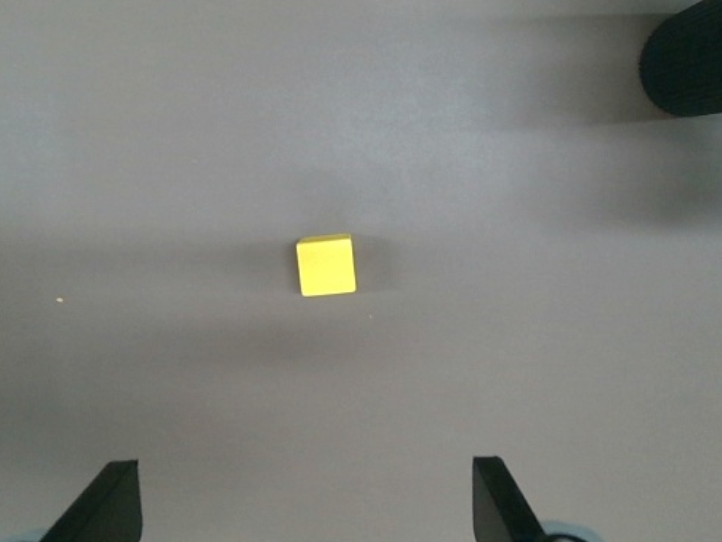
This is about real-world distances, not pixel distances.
### Work out how far point (196,295) is from point (480,507). Roughly is fine. Don't use digits.
forty-six centimetres

### What's the camera's distance to point (320,484)? Roughly is fine. Don't use digits.
sixty centimetres

### Point (168,479): more than 89 centimetres from the lens or not? (yes/no)
no

### Which is further into the scene, point (480,507) or point (592,339)?
point (592,339)

### Could you estimate how far point (196,295) is from the camera? Roughly is fine. Don't use digits.
fifty-six centimetres

